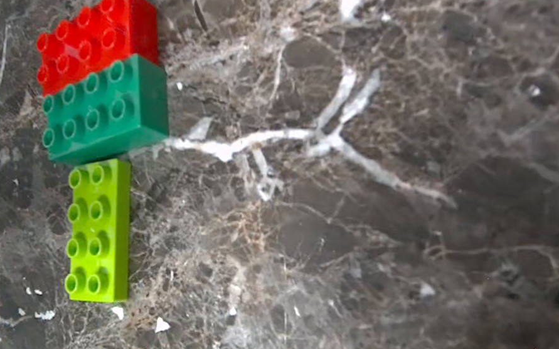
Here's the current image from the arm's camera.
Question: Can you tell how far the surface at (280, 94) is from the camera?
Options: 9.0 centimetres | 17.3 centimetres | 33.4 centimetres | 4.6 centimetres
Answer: 17.3 centimetres

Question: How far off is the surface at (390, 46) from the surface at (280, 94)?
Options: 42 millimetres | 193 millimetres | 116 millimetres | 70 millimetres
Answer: 42 millimetres

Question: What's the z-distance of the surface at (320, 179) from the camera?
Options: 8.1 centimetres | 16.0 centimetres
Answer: 16.0 centimetres

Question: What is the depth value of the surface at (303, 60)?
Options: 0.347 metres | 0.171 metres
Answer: 0.171 metres

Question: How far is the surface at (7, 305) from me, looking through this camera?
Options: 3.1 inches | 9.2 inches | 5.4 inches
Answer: 9.2 inches

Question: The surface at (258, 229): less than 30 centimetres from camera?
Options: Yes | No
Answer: Yes

